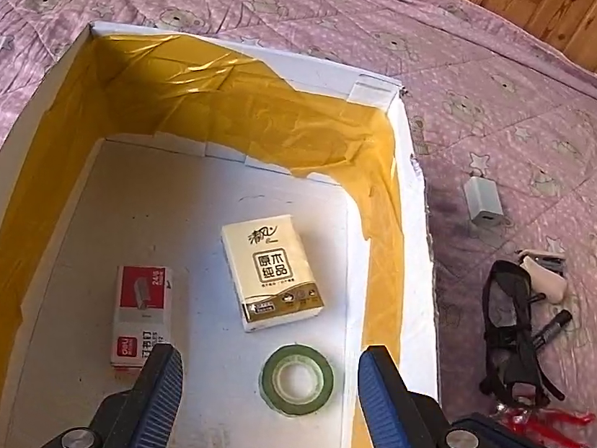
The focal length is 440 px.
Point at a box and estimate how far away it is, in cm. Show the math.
Location: (270, 270)
Opposite edges: (260, 219), (285, 323)
Apparent size = sqrt((285 - 260)**2 + (323 - 219)**2) = 107 px
True size ~ 7.7 cm
Distance from the camera = focal length * true size / apparent size = 440 * 7.7 / 107 = 31.7 cm
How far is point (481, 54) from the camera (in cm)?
57.9
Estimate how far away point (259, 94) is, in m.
0.31
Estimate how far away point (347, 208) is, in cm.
36.8
